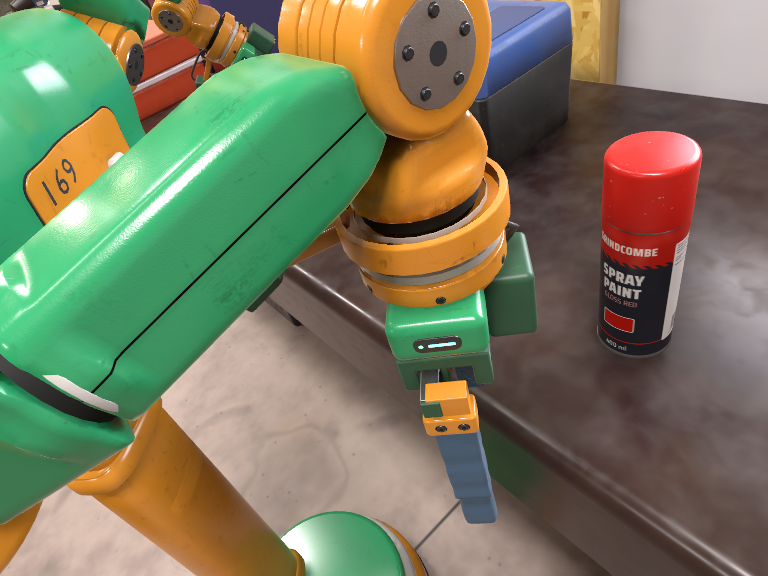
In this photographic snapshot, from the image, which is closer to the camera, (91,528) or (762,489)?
(762,489)

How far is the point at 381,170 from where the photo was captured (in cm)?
17.5

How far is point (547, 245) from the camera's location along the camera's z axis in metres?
0.628

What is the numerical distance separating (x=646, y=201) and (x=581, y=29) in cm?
67.2

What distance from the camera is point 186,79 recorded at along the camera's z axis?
1421 mm

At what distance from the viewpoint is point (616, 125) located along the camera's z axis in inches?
31.09

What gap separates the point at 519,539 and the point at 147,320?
4.383ft

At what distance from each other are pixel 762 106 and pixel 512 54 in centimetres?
37.2

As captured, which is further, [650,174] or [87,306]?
[650,174]

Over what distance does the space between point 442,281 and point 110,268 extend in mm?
114

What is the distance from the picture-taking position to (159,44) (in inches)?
53.12

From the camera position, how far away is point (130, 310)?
0.130 metres

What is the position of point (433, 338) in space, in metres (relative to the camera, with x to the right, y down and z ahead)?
(0.019, 0.020, 0.200)

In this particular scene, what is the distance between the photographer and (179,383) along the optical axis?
6.419ft

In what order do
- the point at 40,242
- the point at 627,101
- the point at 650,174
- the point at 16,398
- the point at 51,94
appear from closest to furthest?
the point at 16,398, the point at 40,242, the point at 650,174, the point at 51,94, the point at 627,101

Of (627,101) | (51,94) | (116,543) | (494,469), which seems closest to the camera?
(51,94)

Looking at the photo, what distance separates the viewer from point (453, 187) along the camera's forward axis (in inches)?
6.96

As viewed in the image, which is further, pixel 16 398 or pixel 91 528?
pixel 91 528

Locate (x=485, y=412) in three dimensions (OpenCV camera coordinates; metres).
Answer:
(0.097, 0.118, 0.492)

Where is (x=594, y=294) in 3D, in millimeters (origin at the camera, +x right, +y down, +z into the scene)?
(225, 7, 553)

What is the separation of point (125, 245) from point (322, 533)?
120.7 centimetres

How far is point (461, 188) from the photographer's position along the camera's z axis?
0.179 m

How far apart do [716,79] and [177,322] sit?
984 mm
